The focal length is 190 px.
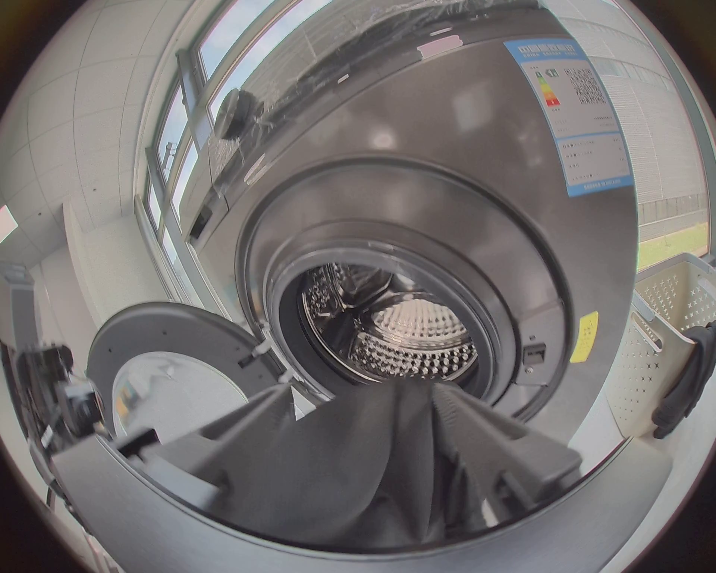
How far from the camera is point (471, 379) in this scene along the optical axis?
0.800ft

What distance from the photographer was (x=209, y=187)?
0.202m

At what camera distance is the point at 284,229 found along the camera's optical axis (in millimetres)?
202

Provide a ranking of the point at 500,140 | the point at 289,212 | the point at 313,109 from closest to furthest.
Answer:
the point at 500,140, the point at 313,109, the point at 289,212

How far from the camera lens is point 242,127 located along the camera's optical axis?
14.3 cm

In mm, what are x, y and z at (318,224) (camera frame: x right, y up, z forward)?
(-39, 60, 181)

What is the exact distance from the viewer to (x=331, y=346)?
406 millimetres

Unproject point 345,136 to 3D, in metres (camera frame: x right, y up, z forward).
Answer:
(-0.010, 0.112, 0.123)

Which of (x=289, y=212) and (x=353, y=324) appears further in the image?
(x=353, y=324)

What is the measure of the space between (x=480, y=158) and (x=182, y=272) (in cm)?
322.9

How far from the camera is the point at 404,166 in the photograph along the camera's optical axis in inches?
4.76

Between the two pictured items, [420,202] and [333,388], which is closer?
[420,202]

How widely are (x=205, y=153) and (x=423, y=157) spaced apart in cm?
29.4

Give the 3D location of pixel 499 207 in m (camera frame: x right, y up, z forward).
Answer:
(0.094, 0.053, 0.107)

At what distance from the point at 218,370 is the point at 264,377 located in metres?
0.085

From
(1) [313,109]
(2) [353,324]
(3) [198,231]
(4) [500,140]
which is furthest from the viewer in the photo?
(2) [353,324]

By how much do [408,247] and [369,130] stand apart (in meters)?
0.095

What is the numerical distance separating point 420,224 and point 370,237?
4.5 centimetres

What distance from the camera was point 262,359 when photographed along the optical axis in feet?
1.050

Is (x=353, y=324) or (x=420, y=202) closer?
(x=420, y=202)

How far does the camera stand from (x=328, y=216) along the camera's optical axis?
0.568 ft

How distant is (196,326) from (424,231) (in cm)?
35.9

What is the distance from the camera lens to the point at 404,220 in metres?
0.147
